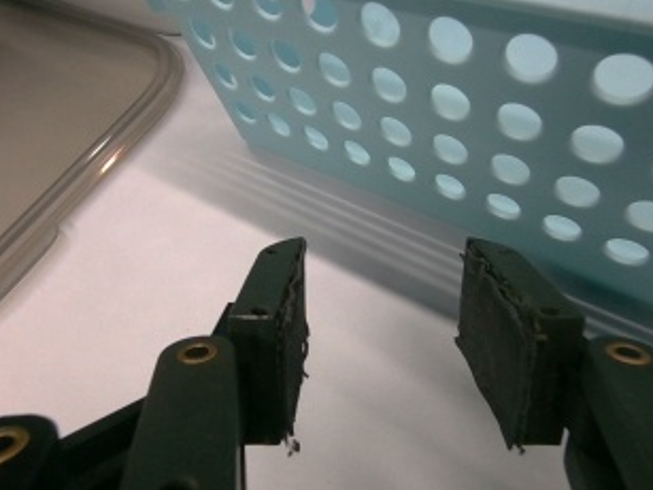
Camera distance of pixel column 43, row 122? 21.2 centimetres
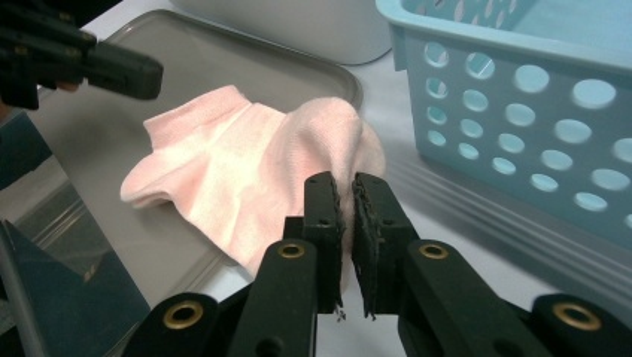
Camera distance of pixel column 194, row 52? 29.2 centimetres
